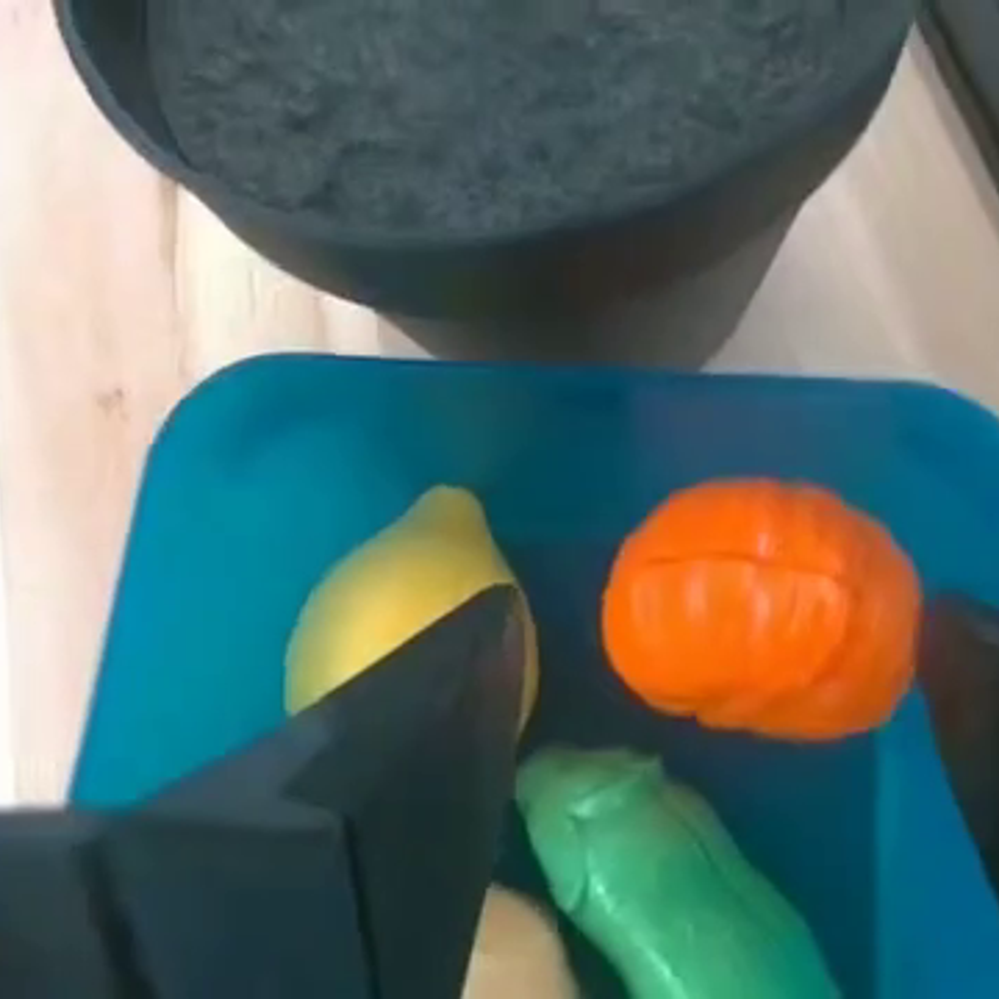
If this image were shown on a transparent display and viewed from its back, is the teal tupperware at (944, 473) to the right or left of the lemon at (398, 595)?
Answer:
Left.
If a robot that mixes up left and right were told to grab the one on the right in this view, which of the lemon at (398, 595) or the teal tupperware at (944, 473) would it grab?
Answer:
The lemon.
